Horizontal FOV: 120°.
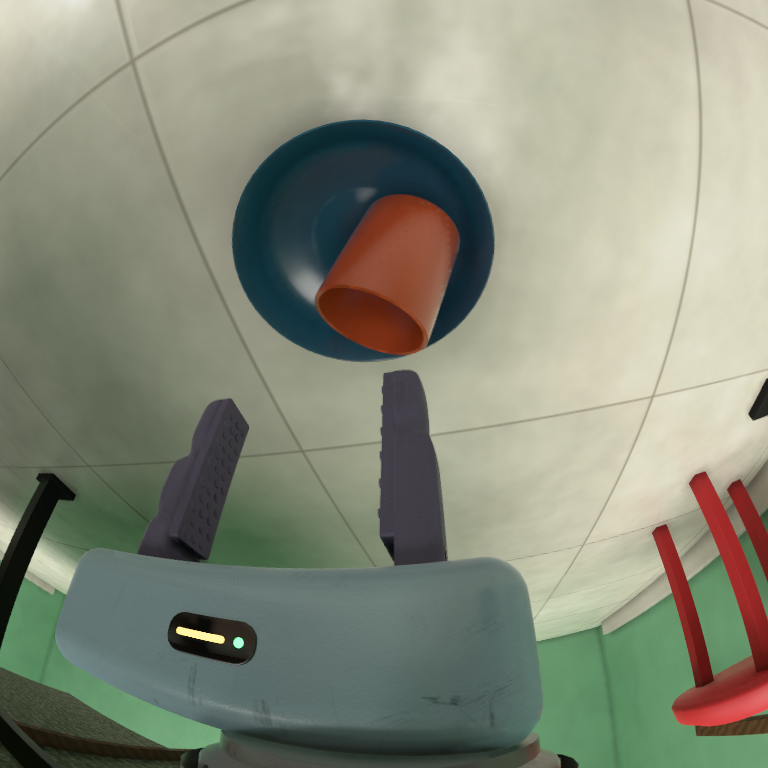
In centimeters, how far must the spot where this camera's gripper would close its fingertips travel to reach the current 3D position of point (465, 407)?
32.8

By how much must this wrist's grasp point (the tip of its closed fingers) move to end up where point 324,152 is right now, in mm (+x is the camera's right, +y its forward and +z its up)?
(-45, 113, 174)

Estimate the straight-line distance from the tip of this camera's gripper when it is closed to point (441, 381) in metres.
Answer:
0.293

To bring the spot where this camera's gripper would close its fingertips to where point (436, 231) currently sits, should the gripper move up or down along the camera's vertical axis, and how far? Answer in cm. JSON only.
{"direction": "up", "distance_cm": 10.3}

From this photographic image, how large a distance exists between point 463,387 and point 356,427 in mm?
142

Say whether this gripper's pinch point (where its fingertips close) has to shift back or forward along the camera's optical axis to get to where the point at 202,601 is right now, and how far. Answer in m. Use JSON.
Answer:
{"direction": "back", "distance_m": 0.067}

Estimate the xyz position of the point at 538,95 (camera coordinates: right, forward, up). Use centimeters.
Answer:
(12.3, 20.9, 22.9)

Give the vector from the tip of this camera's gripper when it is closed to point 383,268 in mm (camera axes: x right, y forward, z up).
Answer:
(-1, 86, 69)

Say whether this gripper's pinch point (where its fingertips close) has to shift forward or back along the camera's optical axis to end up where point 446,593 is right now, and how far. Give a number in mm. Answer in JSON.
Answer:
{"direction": "back", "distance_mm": 71}

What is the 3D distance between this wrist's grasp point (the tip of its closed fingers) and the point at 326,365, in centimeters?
28.1

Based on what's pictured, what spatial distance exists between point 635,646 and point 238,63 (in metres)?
2.420

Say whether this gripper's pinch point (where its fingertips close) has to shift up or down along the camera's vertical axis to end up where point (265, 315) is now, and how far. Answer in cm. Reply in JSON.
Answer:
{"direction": "up", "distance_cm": 6.0}

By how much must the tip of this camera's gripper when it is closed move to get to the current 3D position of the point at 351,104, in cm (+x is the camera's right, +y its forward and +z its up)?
(-2.6, 10.5, 21.7)

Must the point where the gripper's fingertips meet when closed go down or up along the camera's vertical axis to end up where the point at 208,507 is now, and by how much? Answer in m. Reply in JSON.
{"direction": "down", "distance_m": 0.034}

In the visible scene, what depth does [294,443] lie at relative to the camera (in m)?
0.480

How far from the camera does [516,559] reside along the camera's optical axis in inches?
29.98

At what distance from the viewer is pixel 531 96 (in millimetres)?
210

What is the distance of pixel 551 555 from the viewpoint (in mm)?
761

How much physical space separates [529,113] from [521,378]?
279mm

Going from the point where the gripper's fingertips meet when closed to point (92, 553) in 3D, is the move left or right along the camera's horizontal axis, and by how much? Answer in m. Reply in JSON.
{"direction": "left", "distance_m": 0.073}
